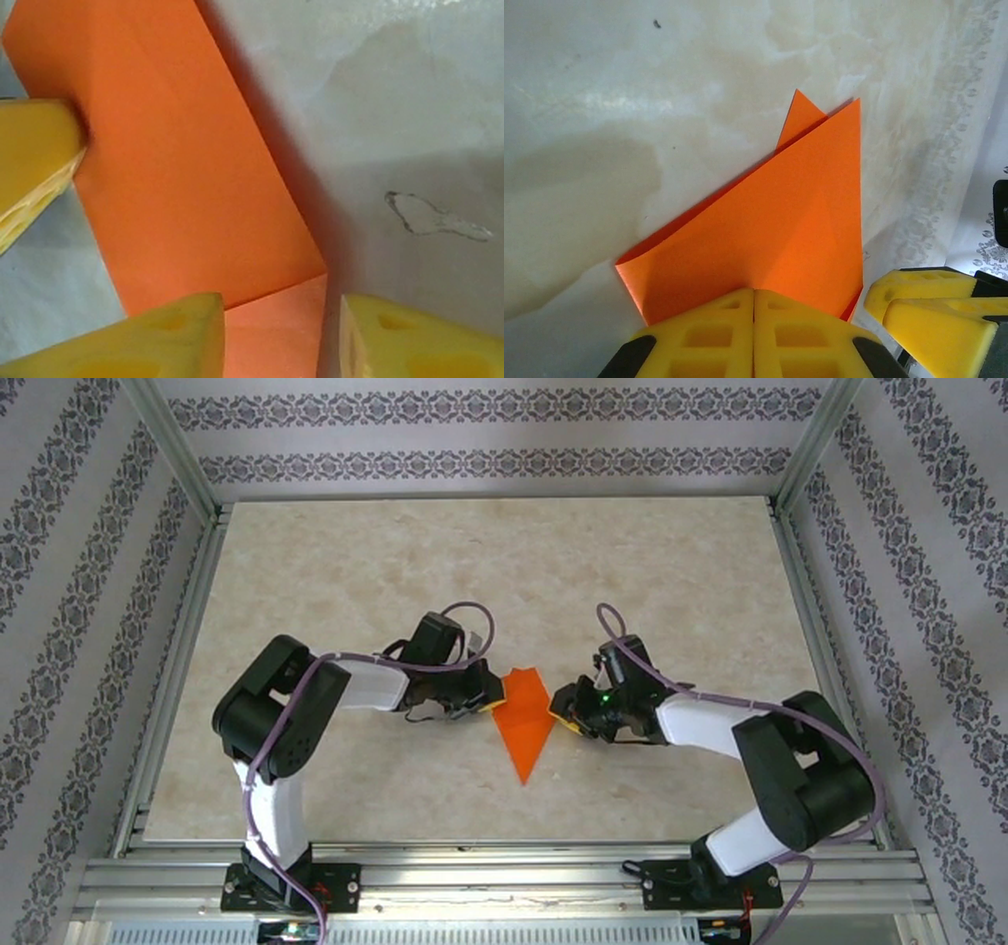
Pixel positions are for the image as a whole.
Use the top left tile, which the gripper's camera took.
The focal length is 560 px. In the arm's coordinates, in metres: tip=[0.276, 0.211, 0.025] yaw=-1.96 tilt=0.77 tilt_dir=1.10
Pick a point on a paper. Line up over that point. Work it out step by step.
Paper: pixel (179, 174)
Spot straight below the gripper: (344, 273)
Error right in the image ≈ -0.045 m
Error up in the image ≈ 0.005 m
Image right, in the arm's axes = (cos(yaw), sin(yaw)) = (cos(-1.96), sin(-1.96)) = (-0.379, -0.925)
Image up, in the arm's axes = (-sin(yaw), cos(yaw)) = (0.925, -0.379)
Move = error right · image right + error up · image up = -0.045 · (-0.379, -0.925) + 0.005 · (0.925, -0.379) = (0.022, 0.040) m
Goal = tip + move = (0.276, 0.211) + (0.022, 0.040) = (0.298, 0.251) m
Distance to move = √(0.022² + 0.040²) = 0.046 m
Lined up to begin with (within 0.02 m)? 0.046 ≥ 0.02, so no
